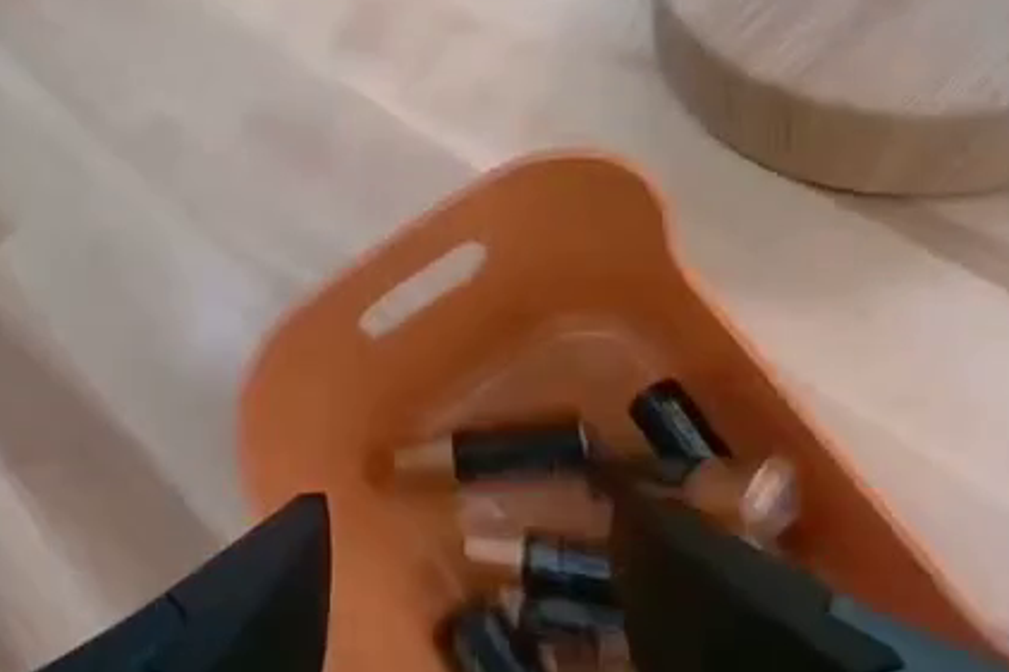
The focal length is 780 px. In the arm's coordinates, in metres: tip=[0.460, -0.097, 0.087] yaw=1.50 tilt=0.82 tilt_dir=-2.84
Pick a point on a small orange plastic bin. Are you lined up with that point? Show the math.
Small orange plastic bin: at (589, 558)
Spot straight below the gripper: (570, 597)
Offset right in the picture ≈ 0.004 m
Offset up in the picture ≈ 0.008 m
Picture right, in the arm's axes = (cos(yaw), sin(yaw)) = (cos(1.50), sin(1.50)) = (0.071, 0.997)
Picture up, in the arm's axes = (-sin(yaw), cos(yaw)) = (-0.997, 0.071)
Move = offset right × picture right + offset up × picture up = 0.004 × (0.071, 0.997) + 0.008 × (-0.997, 0.071) = (-0.008, 0.005) m
New position = tip + move = (0.460, -0.097) + (-0.008, 0.005) = (0.452, -0.092) m
Length of the move = √((-0.008)² + 0.005²) = 0.009 m
Lined up (within 0.02 m)? 0.009 < 0.02, so yes
